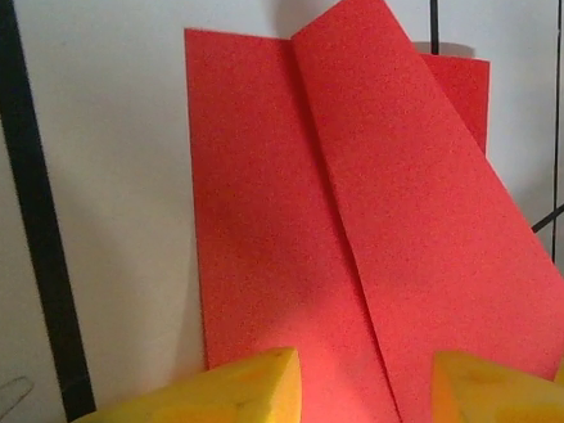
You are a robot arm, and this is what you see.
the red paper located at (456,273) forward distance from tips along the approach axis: 0.9 in
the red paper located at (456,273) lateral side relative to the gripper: right
